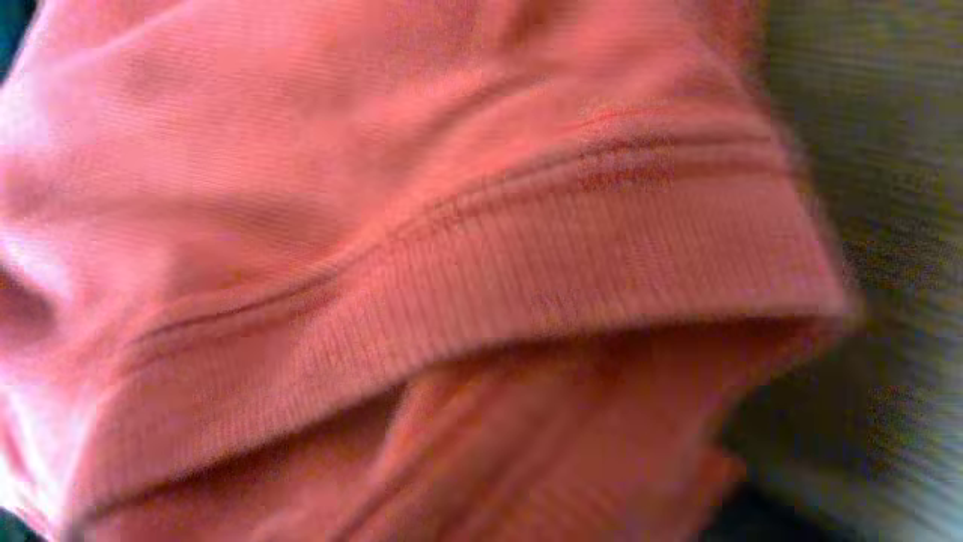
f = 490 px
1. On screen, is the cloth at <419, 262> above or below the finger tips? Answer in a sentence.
The cloth at <419, 262> appears above the finger tips in the shot.
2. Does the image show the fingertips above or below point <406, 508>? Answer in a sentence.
The fingertips appear above point <406, 508> in the image.
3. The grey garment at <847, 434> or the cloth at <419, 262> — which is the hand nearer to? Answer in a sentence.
Closer one's the cloth.
